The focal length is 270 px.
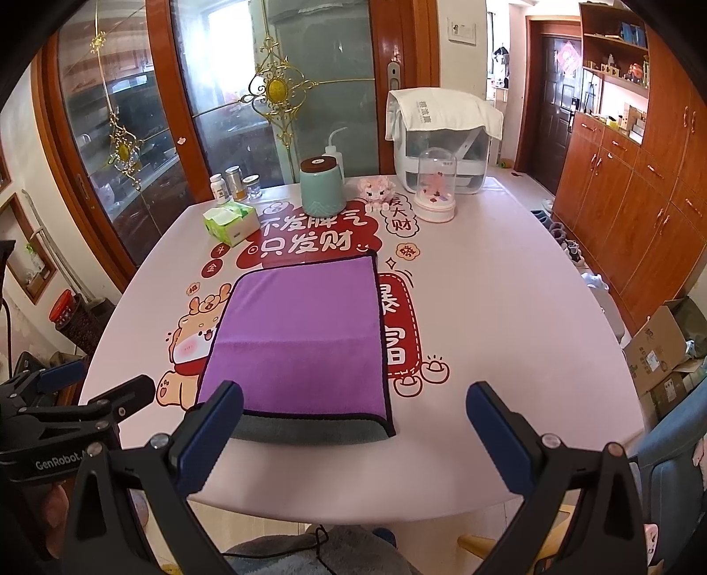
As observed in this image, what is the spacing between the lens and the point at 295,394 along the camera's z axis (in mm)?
356

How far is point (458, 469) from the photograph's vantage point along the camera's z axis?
27.4cm

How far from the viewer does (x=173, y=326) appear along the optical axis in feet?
1.513

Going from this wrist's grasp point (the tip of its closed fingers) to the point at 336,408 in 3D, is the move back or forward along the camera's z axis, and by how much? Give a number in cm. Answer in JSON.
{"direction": "forward", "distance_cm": 21.1}

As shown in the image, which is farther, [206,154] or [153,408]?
[206,154]

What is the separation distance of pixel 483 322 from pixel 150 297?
0.727 m

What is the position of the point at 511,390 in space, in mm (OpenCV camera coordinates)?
(228, 125, 333)

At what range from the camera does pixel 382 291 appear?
1.568 ft

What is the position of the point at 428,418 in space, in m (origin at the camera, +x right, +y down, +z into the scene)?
(0.098, 0.151, 0.324)

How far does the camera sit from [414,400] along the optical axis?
1.124 feet

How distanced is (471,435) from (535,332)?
220 millimetres

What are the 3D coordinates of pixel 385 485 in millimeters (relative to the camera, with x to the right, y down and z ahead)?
(37, 218, 272)

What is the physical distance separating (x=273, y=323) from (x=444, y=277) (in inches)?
12.55

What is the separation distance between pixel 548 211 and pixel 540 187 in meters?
0.661

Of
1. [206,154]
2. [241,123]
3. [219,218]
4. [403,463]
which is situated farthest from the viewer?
[206,154]

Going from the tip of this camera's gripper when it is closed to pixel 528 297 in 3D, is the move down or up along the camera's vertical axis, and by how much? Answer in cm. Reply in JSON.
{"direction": "up", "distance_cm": 5.0}

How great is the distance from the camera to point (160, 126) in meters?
0.635

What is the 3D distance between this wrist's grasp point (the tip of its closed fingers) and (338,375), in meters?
0.253

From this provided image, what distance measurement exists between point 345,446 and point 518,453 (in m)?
0.284

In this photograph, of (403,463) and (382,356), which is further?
(382,356)

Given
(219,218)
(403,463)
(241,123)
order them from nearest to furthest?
(403,463) < (219,218) < (241,123)

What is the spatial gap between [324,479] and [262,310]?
0.988 feet

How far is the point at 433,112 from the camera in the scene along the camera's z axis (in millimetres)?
517

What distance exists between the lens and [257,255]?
579 millimetres

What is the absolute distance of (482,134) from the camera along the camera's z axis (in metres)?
0.549

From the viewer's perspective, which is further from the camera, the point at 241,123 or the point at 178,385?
the point at 241,123

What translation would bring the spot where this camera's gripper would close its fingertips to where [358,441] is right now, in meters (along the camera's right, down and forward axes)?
(0.003, 0.132, 0.172)
